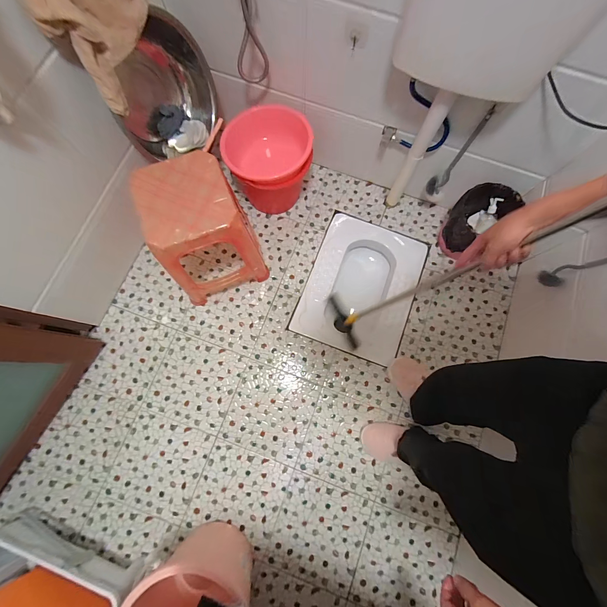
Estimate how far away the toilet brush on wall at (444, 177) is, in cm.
97.2
